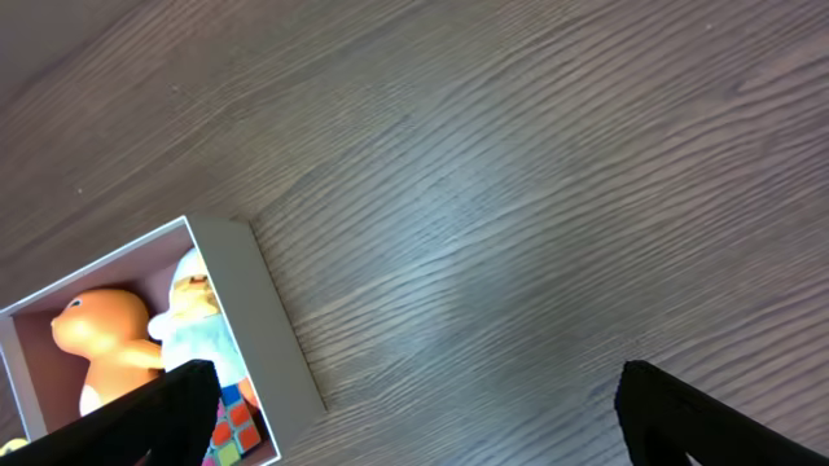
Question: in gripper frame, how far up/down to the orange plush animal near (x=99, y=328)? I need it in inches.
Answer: 6.1 in down.

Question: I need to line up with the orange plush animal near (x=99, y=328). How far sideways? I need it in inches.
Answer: 10.7 in to the left.

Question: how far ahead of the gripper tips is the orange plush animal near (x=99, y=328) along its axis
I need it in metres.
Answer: 0.219 m.

